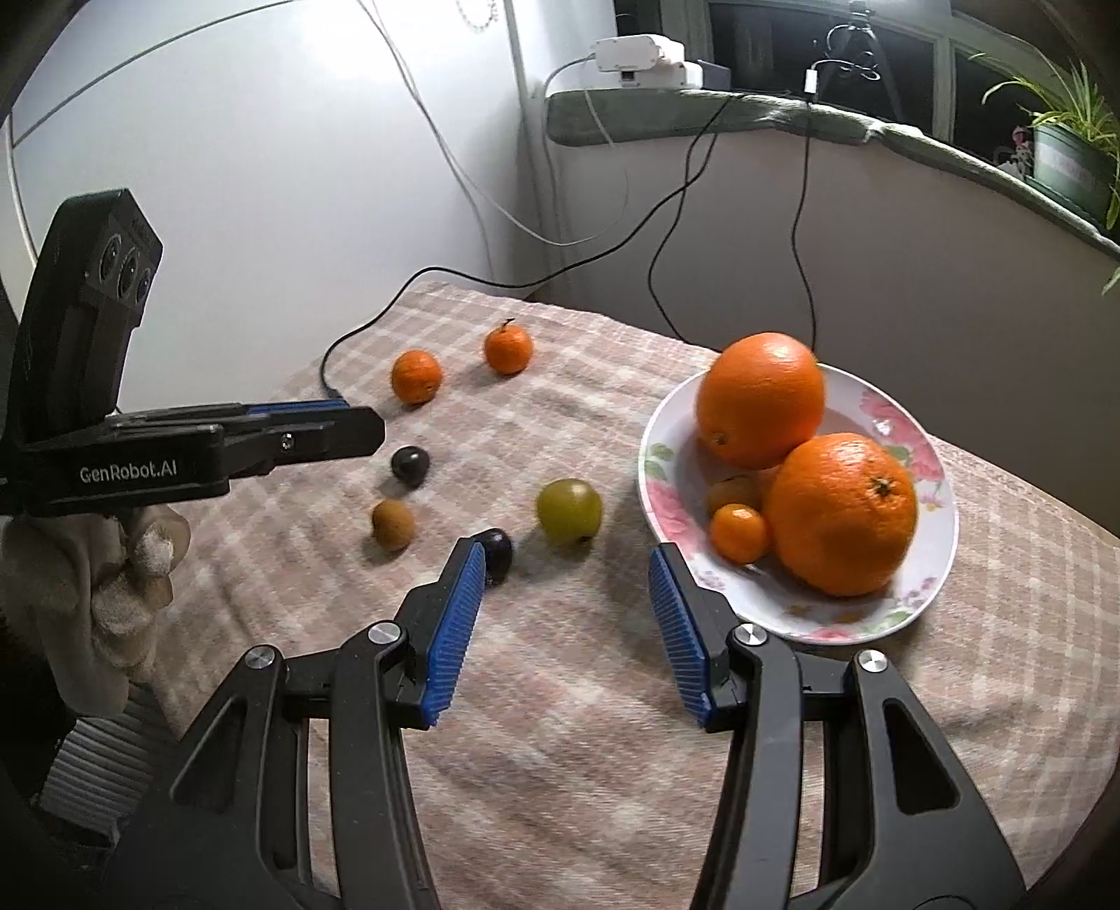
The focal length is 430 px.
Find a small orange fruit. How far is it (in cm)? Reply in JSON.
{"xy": [418, 374], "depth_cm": 29.3}
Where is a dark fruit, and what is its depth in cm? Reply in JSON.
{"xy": [495, 542], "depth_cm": 20.1}
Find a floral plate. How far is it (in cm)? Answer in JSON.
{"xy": [678, 472], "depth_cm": 21.1}
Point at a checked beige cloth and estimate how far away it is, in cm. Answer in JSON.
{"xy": [565, 785], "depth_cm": 13.1}
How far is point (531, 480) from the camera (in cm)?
24.8
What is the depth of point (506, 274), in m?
0.62
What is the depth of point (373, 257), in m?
0.42
